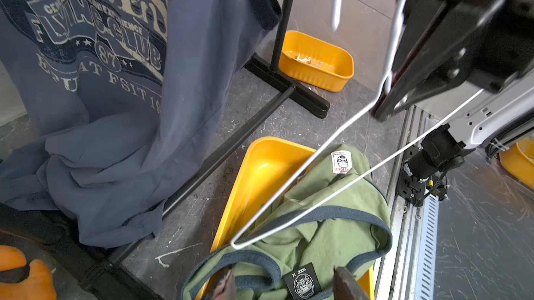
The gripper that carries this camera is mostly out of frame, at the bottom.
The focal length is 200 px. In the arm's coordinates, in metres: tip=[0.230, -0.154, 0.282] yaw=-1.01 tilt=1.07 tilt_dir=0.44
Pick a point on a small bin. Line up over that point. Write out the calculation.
Small bin: at (275, 157)
Where the gripper would land: (254, 299)
Error right in the picture ≈ 0.033 m
Error up in the picture ≈ 0.252 m
Picture right, in the arm's axes = (cos(yaw), sin(yaw)) = (cos(-1.01), sin(-1.01)) = (0.532, -0.847)
Picture up, in the arm's axes = (-sin(yaw), cos(yaw)) = (0.847, 0.532)
Move = error right × picture right + error up × picture up = 0.033 × (0.532, -0.847) + 0.252 × (0.847, 0.532) = (0.231, 0.106) m
Target = tip + move = (0.230, -0.154) + (0.231, 0.106) = (0.461, -0.048) m
Distance to move = √(0.231² + 0.106²) = 0.254 m
Lined up before moving (within 0.02 m)? 0.254 ≥ 0.02, so no
